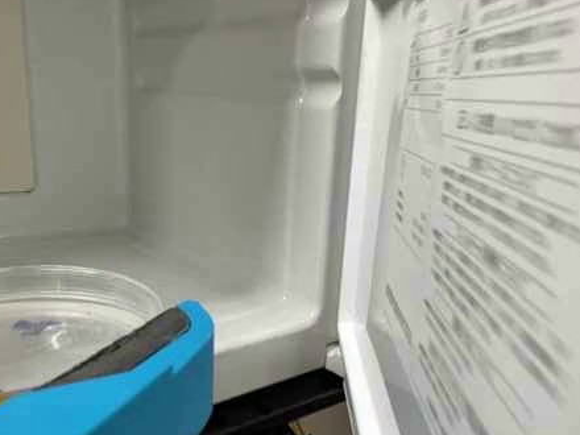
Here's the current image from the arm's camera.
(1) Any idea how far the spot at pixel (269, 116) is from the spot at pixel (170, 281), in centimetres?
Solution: 14.4 centimetres
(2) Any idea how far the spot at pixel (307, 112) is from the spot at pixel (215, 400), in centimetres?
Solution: 17.4 centimetres
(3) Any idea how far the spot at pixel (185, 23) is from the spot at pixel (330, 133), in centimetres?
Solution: 16.5 centimetres
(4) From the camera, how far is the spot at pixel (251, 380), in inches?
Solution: 13.4 inches
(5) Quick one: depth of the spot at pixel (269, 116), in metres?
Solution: 0.381 metres
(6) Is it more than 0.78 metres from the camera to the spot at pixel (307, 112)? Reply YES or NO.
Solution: NO
